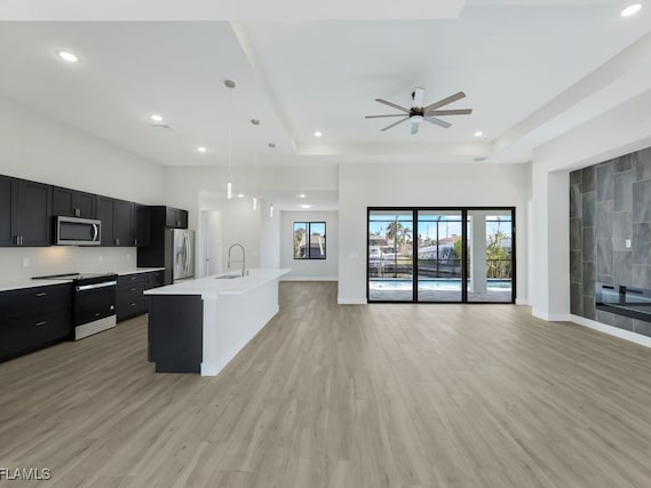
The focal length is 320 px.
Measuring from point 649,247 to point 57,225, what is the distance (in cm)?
799

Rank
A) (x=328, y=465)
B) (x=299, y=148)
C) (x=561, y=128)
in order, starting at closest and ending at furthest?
(x=328, y=465), (x=561, y=128), (x=299, y=148)

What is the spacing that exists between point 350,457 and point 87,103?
4.97m

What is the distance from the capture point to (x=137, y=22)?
105 inches

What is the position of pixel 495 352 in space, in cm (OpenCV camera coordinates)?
(214, 136, 396)

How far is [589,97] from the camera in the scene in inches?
148

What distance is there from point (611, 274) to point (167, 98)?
6.71m

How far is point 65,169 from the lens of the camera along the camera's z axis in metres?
5.10

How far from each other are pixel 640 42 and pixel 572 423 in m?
3.61

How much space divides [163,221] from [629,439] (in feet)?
23.6

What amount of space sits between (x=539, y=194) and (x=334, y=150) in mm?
3983

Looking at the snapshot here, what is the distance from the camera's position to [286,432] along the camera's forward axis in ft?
7.61

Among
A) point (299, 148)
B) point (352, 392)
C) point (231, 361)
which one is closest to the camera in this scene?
point (352, 392)

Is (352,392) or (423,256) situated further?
(423,256)

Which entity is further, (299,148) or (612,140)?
(299,148)

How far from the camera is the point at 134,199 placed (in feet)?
21.8

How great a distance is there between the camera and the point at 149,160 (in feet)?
23.0

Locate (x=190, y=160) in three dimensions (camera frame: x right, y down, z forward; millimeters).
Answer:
(-2865, -1781, 7018)

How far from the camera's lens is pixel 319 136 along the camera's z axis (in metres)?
6.12

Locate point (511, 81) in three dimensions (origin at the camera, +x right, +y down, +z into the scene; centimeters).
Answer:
(234, -203, 395)

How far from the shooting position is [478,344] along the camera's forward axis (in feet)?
14.1

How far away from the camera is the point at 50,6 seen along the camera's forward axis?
2.02 meters

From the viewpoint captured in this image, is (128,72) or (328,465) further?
(128,72)
